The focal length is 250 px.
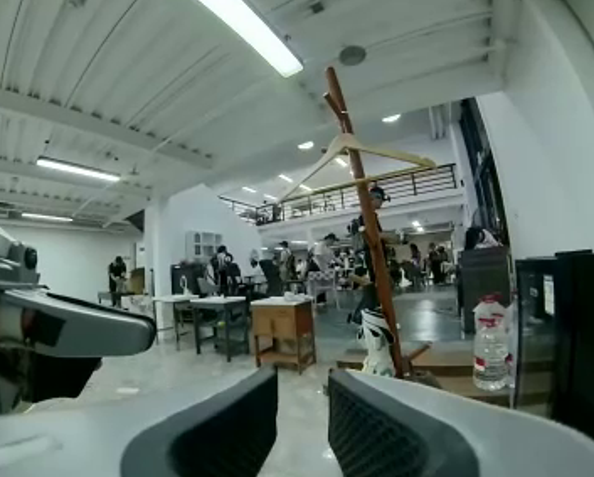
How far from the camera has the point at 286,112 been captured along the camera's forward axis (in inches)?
107.35

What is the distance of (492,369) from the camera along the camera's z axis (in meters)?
1.389

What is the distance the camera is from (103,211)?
4.251 m

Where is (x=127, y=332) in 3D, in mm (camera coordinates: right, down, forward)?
(-115, 63, 148)

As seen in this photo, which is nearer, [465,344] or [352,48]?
[352,48]

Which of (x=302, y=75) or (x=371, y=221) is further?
(x=302, y=75)

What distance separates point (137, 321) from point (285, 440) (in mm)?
1724

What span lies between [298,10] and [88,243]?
5.185 meters

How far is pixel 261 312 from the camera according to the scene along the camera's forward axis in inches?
105.11

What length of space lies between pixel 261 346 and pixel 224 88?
284.8cm

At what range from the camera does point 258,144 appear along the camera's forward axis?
318.6 cm

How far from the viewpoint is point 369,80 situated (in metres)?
2.267

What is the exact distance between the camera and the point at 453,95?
6.905 ft

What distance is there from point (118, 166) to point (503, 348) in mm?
4979

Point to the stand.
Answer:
[371, 228]

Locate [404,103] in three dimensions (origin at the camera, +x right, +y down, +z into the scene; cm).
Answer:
(109.8, -139.1, 234.5)

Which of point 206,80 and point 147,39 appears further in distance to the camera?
point 206,80

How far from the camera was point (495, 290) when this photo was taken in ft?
6.711
